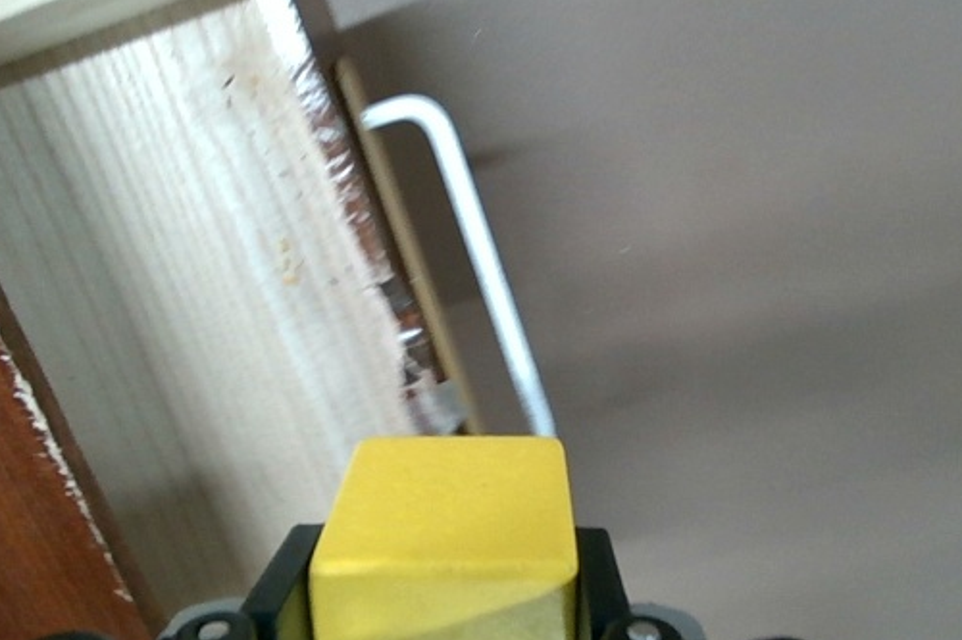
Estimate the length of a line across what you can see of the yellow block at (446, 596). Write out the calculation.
Actual size ≈ 4.7 cm
Endpoints: (310, 596), (576, 596)
Apparent size = 576 - 310 = 266 px
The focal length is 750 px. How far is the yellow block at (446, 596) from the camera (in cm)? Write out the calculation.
Depth = focal length · actual size / apparent size = 750 · 4.7 / 266 = 13.3 cm
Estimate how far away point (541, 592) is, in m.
0.130
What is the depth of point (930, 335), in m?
0.452
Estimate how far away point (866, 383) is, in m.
0.461
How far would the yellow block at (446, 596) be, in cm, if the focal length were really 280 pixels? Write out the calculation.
Depth = focal length · actual size / apparent size = 280 · 4.7 / 266 = 4.9 cm
